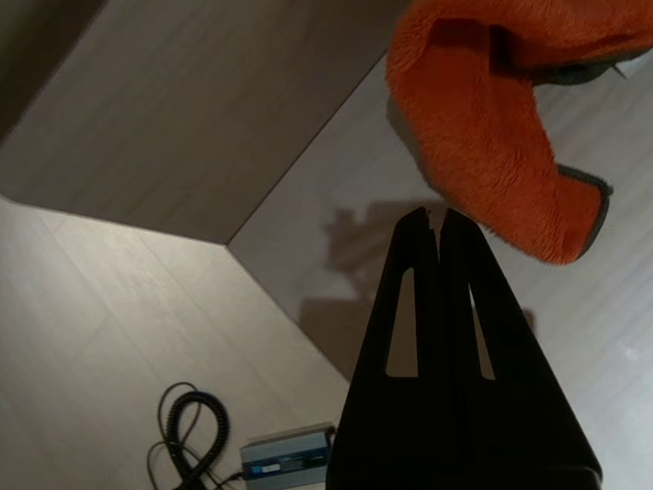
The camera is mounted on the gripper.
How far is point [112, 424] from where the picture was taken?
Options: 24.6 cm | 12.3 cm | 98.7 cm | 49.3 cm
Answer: 98.7 cm
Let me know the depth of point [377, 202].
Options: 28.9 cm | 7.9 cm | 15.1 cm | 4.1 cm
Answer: 28.9 cm
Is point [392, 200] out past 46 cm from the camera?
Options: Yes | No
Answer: No
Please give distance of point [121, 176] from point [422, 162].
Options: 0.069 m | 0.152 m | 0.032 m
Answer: 0.152 m
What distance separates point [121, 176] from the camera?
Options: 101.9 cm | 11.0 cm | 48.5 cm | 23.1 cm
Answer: 23.1 cm
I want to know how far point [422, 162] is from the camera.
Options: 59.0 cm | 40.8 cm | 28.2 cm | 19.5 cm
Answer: 28.2 cm
